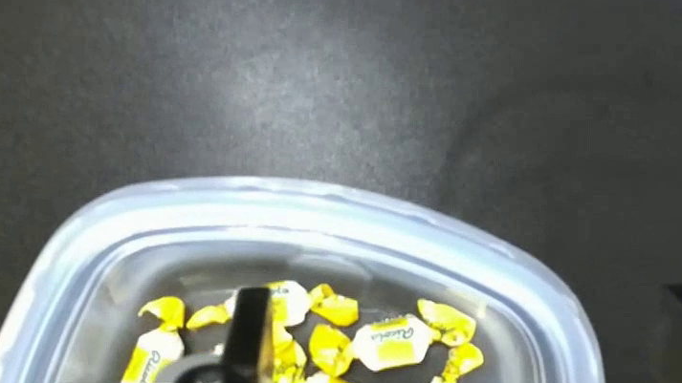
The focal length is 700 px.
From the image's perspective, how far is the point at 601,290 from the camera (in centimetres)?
24.1

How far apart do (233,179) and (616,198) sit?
5.28 inches

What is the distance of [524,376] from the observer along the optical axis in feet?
0.69

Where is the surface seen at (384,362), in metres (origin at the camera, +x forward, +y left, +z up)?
(0.229, -0.014, -0.057)

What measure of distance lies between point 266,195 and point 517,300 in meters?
0.08

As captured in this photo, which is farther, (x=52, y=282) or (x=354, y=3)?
(x=354, y=3)

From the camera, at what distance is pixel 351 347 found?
232 mm

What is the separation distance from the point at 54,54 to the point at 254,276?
0.11m

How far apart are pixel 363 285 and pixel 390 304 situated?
0.01 m

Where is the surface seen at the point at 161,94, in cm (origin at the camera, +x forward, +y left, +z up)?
(25.7, 6.5, 3.5)

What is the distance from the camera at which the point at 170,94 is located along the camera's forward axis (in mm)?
257

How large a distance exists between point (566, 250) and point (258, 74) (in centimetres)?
12.6

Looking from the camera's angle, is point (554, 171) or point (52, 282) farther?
point (554, 171)

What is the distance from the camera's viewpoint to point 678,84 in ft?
0.83

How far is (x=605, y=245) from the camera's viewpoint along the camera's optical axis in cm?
24.4

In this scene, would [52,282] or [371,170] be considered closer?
[52,282]

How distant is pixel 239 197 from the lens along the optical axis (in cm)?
19.9

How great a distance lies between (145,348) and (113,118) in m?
0.08

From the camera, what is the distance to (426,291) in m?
0.23

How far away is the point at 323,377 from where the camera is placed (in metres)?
0.23

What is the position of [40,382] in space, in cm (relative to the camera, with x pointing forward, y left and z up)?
(20.2, 8.8, -5.6)
